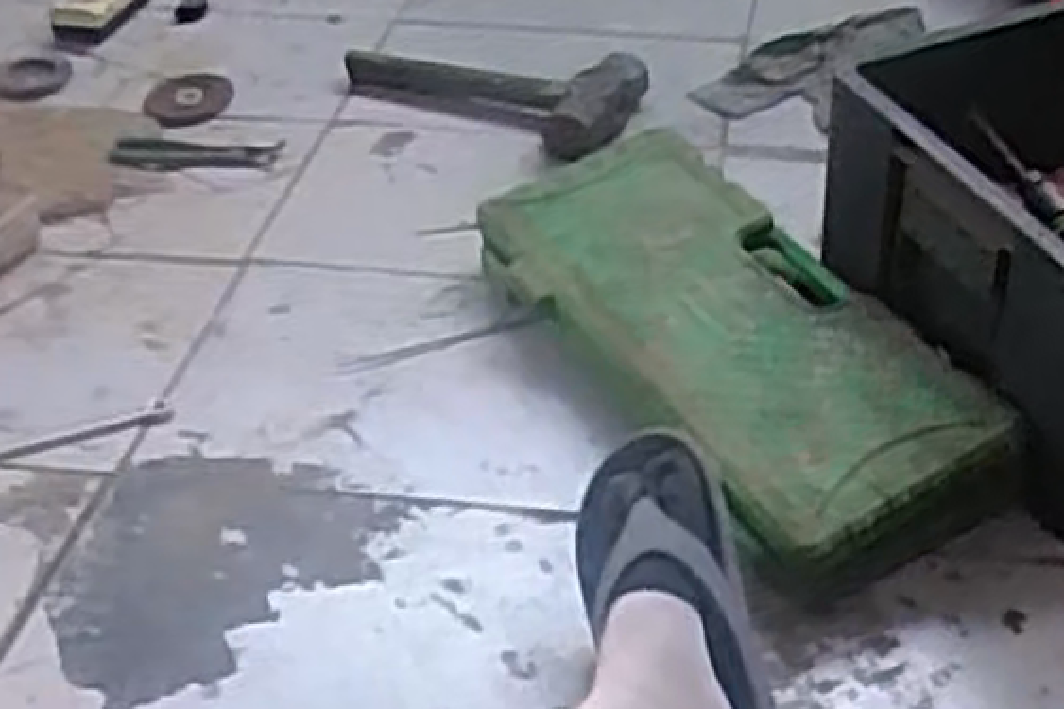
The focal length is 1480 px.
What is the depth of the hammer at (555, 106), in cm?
156.2
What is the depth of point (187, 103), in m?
1.577
